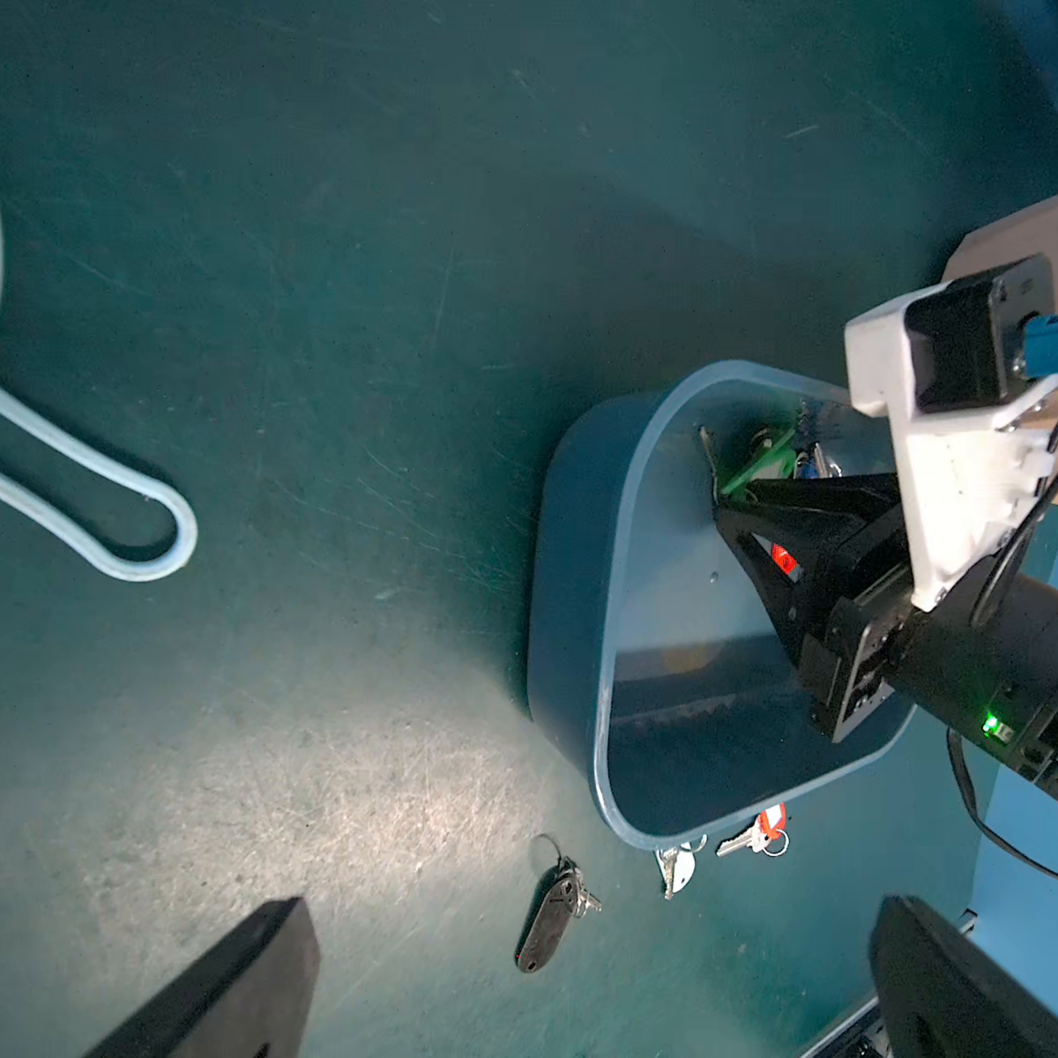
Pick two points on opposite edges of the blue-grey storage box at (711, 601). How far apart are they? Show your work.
True span ≈ 17.1 cm
Endpoints: (693, 374), (730, 833)
Apparent span = √((730 − 693)² + (833 − 374)²) = 460 px
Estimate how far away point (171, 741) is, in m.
0.173
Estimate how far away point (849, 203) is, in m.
0.307
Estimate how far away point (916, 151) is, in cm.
33.1
